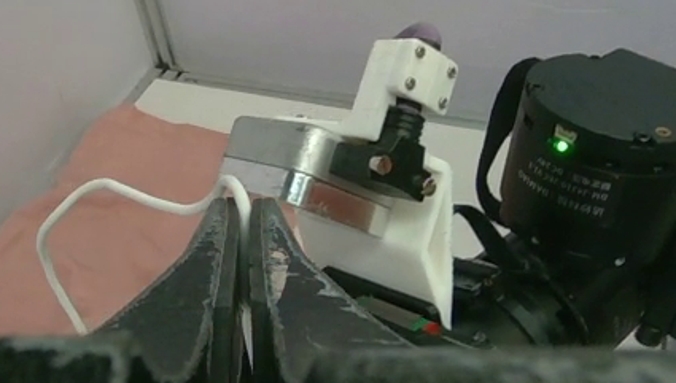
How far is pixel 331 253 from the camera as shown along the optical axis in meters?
0.20

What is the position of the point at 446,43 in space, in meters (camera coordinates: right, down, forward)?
(0.139, -0.196, 0.913)

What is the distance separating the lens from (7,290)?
29.12 inches

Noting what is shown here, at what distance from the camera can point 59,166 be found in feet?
2.98

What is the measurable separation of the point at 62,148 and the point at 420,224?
2.688 ft

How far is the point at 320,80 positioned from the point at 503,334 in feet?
2.69

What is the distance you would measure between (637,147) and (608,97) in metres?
0.02

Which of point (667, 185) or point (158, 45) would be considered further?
point (158, 45)

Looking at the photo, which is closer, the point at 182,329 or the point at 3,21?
the point at 182,329

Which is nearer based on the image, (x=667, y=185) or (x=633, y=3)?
(x=667, y=185)

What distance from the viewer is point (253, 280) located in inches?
3.87

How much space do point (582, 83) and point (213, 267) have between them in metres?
0.17

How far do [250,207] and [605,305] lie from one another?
176 mm

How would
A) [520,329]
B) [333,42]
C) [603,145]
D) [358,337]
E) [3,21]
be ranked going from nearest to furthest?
1. [358,337]
2. [603,145]
3. [520,329]
4. [3,21]
5. [333,42]

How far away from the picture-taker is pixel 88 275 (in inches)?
29.49

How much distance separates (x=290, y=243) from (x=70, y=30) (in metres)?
0.87

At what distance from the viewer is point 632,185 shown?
8.95 inches

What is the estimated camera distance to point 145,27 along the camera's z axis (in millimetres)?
1037

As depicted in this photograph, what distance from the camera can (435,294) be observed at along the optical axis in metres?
0.21

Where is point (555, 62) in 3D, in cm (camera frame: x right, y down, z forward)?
(7.4, -4.5, 24.4)

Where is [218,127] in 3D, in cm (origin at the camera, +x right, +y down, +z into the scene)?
(-16.7, -8.9, 94.1)

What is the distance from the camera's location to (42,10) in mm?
820

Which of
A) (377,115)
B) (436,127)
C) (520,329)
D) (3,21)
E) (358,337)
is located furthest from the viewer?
(436,127)
